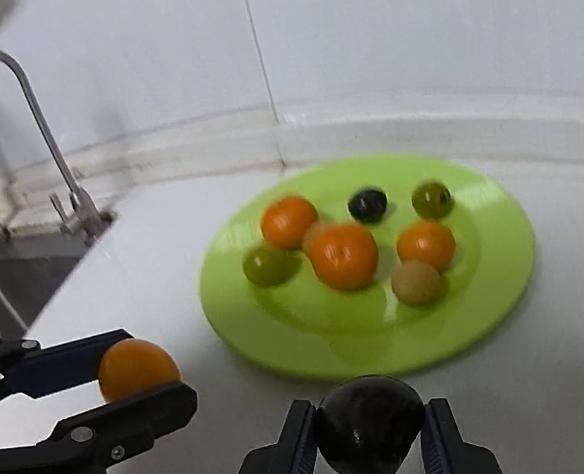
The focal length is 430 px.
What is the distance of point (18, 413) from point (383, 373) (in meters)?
0.267

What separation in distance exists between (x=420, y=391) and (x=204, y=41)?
14.34 inches

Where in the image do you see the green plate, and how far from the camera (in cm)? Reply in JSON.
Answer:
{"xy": [494, 296], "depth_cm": 20.9}

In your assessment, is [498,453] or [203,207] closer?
[498,453]

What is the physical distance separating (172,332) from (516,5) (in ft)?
1.171

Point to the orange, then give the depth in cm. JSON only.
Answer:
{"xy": [137, 370], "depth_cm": 14.3}

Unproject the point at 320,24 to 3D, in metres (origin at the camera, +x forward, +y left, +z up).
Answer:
(0.348, -0.018, 0.187)

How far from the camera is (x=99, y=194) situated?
535 millimetres

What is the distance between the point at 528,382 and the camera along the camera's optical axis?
0.180 m

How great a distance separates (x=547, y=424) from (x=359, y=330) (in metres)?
0.111

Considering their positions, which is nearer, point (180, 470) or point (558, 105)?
point (180, 470)

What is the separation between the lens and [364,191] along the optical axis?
304mm

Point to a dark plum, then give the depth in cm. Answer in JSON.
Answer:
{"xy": [368, 428], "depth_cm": 9.5}

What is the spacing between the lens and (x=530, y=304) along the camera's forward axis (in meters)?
0.217

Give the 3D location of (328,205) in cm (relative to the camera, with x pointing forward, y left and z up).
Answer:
(33.7, -2.8, 2.4)

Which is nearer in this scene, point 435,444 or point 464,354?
point 435,444

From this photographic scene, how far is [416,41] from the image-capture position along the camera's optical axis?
1.084ft

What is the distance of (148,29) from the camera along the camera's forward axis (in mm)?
397

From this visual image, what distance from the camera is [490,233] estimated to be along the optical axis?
0.836 feet

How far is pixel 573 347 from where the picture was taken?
186 millimetres
